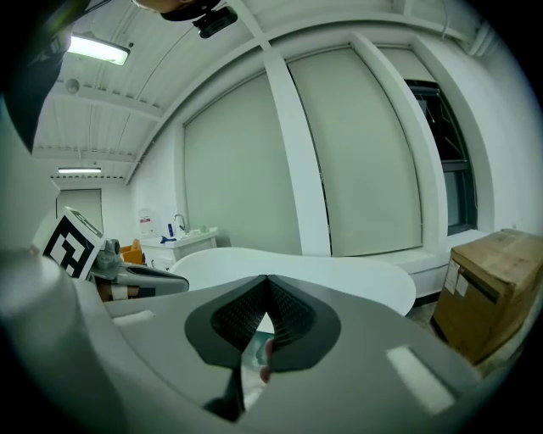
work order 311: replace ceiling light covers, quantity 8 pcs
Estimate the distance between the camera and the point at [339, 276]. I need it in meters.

Depth: 0.701 metres.

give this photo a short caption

gripper's view of a white room

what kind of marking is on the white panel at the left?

a black and white square marker

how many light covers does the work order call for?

8 pcs

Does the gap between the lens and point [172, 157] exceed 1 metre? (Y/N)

Y

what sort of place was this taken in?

it's an indoor room with white walls, tall covered windows and strip lights on the ceiling.

